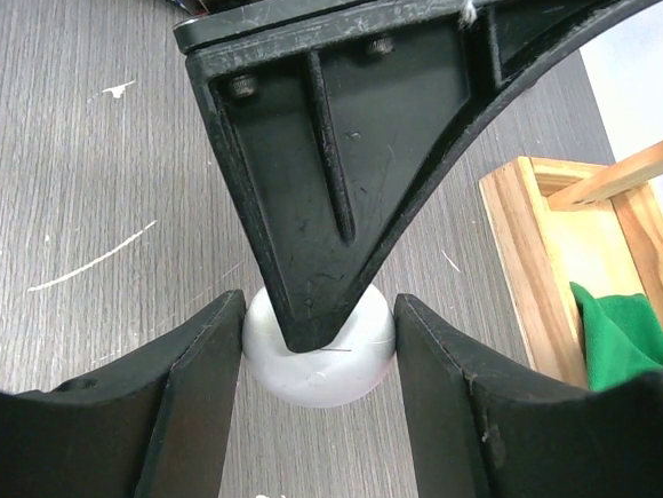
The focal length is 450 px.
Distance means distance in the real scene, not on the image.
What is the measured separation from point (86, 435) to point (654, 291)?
59.9 centimetres

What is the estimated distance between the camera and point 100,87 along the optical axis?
295 mm

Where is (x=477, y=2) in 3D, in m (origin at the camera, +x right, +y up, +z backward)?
(0.028, 0.047, -0.085)

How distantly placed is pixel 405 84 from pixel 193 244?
0.728 feet

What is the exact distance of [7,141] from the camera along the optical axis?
258 millimetres

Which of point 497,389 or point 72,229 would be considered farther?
point 72,229

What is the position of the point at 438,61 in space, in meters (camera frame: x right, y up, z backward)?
(0.024, 0.041, -0.099)

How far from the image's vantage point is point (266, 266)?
111mm

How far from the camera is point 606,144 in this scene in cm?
60.0

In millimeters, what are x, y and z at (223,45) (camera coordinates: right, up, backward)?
(-20, 38, -82)

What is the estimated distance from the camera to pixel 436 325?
0.362ft

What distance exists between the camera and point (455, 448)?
81mm

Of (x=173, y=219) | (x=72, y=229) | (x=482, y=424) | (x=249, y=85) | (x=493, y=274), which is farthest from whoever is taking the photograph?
(x=493, y=274)

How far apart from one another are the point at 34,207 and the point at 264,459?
200 millimetres

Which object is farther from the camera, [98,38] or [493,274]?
[493,274]

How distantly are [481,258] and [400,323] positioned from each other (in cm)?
30.5

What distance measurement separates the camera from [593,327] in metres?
0.35

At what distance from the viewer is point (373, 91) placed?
100mm

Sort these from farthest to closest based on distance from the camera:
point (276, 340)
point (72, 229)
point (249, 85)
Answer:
1. point (72, 229)
2. point (276, 340)
3. point (249, 85)

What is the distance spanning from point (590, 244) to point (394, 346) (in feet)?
1.46

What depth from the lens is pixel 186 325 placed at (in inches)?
4.37

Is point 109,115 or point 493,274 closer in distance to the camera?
point 109,115

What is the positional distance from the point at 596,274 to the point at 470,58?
1.531ft
